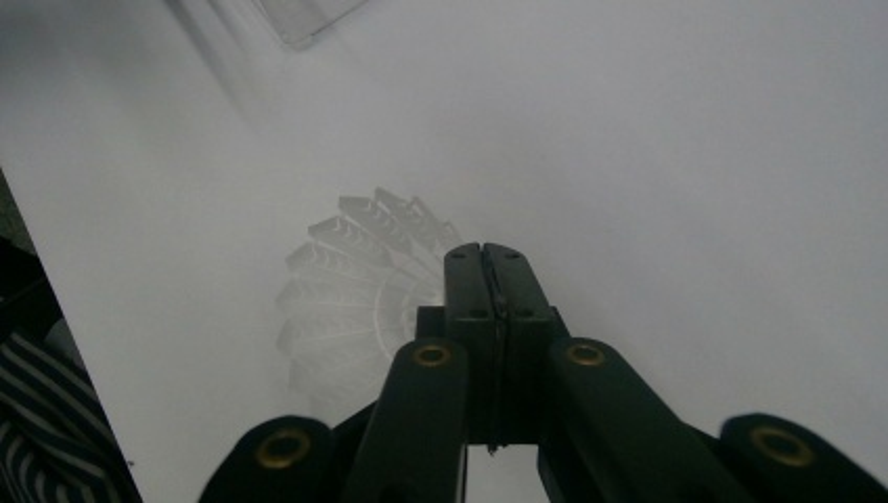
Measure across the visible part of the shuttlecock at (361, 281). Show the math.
Real size ≈ 10.1 cm
Edges: (290, 386), (418, 199)
Size in the image = sqrt((418 - 290)^2 + (386 - 199)^2) = 227 px
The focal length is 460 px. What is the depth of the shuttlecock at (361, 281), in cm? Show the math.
Depth = focal length * real size / size in the image = 460 * 10.1 / 227 = 20.5 cm
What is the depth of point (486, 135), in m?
0.224
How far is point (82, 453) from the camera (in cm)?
27.3
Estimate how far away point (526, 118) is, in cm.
22.5
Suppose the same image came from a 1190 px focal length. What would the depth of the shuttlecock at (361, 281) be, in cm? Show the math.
Depth = focal length * real size / size in the image = 1190 * 10.1 / 227 = 52.9 cm
